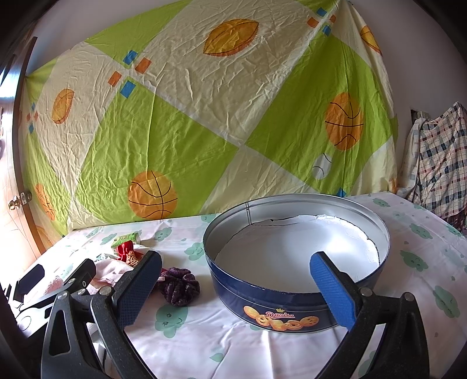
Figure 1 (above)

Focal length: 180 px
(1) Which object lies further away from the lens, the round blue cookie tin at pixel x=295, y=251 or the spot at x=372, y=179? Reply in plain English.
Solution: The spot at x=372, y=179 is farther.
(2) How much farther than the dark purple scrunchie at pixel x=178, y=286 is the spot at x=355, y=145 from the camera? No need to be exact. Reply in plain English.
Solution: 20 cm behind.
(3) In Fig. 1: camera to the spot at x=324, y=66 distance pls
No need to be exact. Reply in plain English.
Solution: 34 cm from the camera.
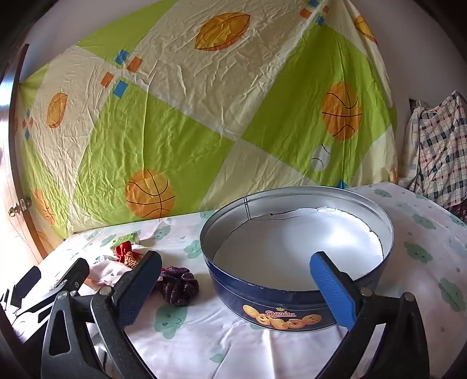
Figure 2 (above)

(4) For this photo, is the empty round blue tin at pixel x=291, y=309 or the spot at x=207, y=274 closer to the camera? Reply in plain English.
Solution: That's the empty round blue tin at pixel x=291, y=309.
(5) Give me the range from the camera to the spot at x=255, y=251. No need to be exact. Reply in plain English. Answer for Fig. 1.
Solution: It's about 30 cm away.
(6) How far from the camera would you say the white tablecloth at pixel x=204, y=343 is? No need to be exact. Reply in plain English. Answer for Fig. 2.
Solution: I'd estimate 14 cm.
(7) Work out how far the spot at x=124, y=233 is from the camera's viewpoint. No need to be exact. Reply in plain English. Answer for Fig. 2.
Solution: Maybe 45 cm.
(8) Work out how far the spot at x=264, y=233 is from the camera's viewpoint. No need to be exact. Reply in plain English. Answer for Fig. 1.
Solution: Approximately 34 cm.
